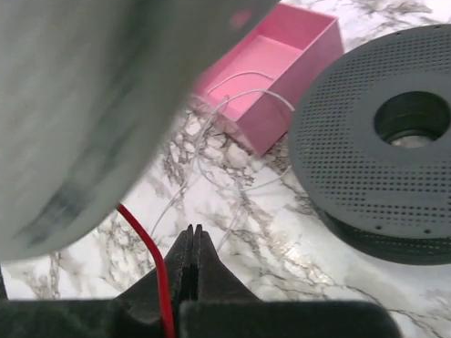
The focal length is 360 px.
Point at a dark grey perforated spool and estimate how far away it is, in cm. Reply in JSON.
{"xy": [421, 204], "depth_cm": 24.6}
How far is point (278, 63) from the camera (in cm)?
46.5
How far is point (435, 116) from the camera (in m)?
0.302
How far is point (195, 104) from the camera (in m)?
0.470
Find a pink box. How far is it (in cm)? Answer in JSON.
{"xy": [295, 42], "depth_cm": 45.4}
